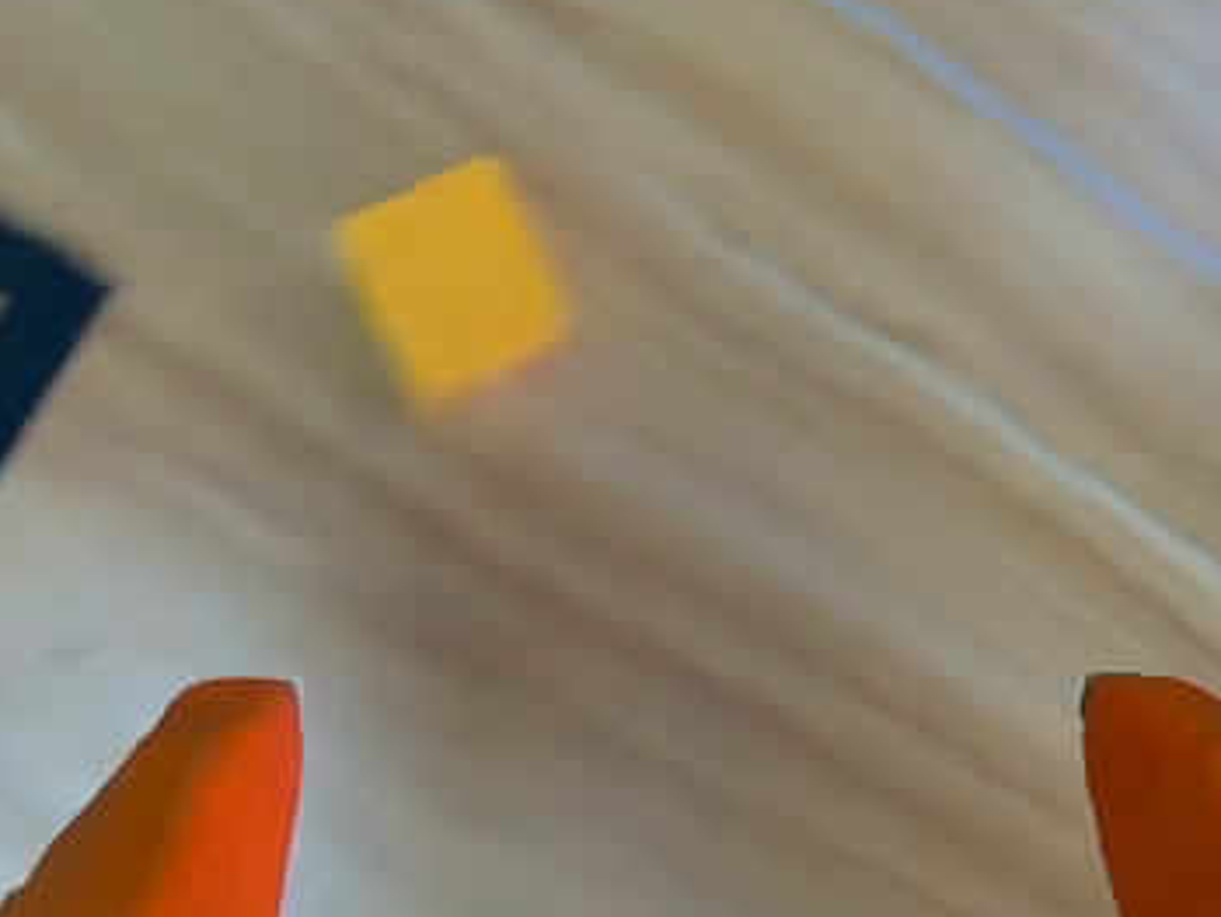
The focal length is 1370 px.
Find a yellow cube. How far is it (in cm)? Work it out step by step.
Location: (448, 270)
Edges: (413, 190), (501, 376)
Apparent size = √((501 - 413)² + (376 - 190)²) = 206 px
Physical size ≈ 4.3 cm
Distance = focal length · physical size / apparent size = 1370 · 4.3 / 206 = 28.6 cm
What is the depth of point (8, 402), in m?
0.31
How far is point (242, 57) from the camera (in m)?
0.32
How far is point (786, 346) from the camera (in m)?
0.34
